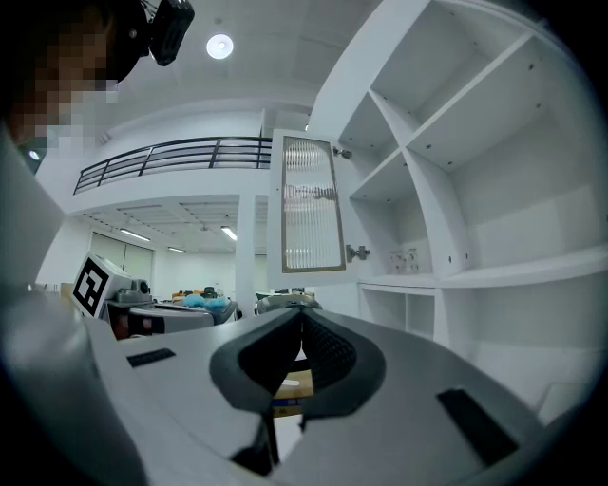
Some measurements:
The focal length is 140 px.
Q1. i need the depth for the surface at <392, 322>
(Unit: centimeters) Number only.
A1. 45.3

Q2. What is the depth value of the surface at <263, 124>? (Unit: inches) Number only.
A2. 107.7

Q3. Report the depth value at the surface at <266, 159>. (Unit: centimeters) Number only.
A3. 228.8

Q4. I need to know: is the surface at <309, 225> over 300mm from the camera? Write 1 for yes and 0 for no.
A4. 1

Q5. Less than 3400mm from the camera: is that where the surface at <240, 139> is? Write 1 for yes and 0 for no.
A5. 1

